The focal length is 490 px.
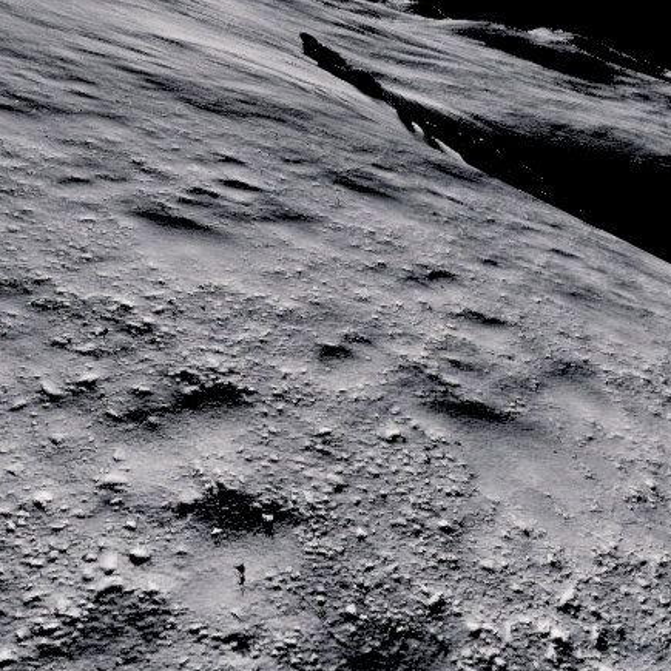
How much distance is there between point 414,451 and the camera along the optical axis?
3821 millimetres

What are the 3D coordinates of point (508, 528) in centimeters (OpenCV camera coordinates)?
(123, 137, 342)

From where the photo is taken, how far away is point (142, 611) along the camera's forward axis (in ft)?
7.74

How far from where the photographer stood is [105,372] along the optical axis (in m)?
3.66

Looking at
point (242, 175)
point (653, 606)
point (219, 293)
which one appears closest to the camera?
point (653, 606)

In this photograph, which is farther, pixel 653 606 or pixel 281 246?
pixel 281 246

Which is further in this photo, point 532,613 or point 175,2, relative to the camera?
point 175,2

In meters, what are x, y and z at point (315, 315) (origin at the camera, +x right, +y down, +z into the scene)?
(-0.21, -0.19, 5.11)

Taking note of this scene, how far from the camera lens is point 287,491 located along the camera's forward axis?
3.19 metres

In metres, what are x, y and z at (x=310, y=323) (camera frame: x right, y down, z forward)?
(-0.25, -0.11, 4.97)

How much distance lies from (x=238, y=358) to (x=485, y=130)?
7740 cm

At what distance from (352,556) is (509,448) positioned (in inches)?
74.7

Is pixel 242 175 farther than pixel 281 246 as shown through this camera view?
Yes

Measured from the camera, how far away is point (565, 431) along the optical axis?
15.0 feet

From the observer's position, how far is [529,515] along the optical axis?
3569mm

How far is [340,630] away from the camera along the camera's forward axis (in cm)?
253

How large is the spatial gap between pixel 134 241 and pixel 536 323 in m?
4.92

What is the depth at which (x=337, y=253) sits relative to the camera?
6.52 m

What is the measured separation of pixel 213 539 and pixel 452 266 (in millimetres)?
5503

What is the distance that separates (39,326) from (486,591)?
3.78 metres

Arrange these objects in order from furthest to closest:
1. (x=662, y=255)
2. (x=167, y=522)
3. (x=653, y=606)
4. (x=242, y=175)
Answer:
1. (x=662, y=255)
2. (x=242, y=175)
3. (x=653, y=606)
4. (x=167, y=522)

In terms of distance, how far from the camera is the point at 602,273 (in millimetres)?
8810

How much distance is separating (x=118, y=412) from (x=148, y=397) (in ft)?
0.84
